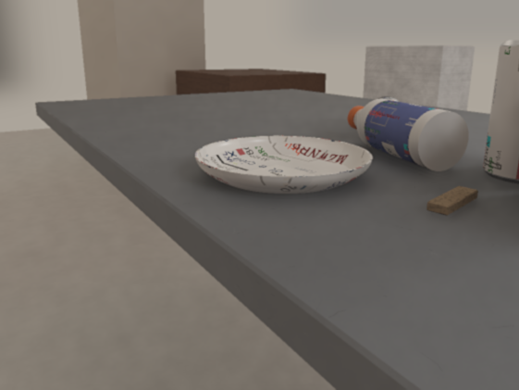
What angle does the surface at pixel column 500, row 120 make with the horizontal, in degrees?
About 90°.
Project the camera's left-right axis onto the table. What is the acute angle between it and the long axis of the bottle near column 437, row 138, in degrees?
About 73°.
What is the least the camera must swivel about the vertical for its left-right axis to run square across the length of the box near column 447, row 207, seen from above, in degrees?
About 46°.
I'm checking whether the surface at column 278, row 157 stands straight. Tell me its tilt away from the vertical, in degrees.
About 88°.
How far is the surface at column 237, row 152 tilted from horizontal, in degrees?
About 38°.
